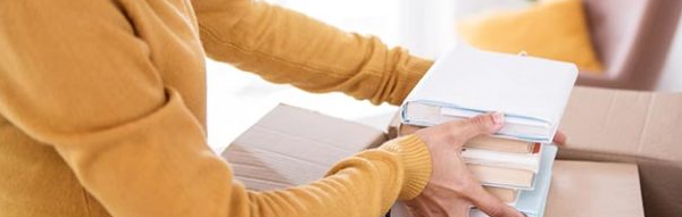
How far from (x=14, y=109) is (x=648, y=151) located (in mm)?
755

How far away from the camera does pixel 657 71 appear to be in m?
2.05

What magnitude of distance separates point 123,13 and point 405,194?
34cm

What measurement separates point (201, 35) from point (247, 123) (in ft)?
5.14

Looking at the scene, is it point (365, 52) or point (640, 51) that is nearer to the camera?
point (365, 52)

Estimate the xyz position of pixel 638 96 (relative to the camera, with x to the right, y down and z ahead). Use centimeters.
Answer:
(39, -2, 127)

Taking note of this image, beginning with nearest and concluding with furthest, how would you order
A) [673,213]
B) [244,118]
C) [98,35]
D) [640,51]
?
1. [98,35]
2. [673,213]
3. [640,51]
4. [244,118]

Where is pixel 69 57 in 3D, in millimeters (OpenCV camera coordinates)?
(-187, -35, 680)

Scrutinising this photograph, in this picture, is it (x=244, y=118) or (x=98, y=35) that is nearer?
(x=98, y=35)

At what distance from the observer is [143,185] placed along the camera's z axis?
71 centimetres

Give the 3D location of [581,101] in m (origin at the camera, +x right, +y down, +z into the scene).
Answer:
(0.31, -0.01, 1.27)

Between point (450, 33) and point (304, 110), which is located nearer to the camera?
point (304, 110)

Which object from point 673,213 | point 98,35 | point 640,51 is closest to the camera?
point 98,35

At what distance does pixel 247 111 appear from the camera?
9.03 ft

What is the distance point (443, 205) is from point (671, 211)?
36cm

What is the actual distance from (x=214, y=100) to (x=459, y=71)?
5.80 feet

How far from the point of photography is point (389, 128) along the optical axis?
1.20m

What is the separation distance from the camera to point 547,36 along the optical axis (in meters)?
2.22

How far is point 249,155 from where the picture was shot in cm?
112

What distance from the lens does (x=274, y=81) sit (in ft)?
3.90

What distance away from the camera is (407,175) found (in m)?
0.91

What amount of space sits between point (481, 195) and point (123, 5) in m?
0.41

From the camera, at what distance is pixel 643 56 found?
203 centimetres
